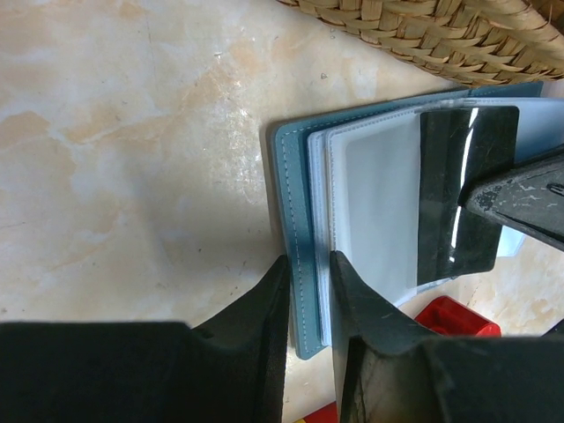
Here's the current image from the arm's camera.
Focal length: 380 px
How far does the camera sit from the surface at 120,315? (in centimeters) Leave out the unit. 12.7
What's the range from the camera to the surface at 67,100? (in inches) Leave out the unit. 4.0
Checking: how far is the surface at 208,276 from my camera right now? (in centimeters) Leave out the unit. 13.9
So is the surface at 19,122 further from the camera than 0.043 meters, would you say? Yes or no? yes
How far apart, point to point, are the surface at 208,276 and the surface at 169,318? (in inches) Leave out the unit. 0.8
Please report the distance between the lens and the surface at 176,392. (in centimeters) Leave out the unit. 3.1
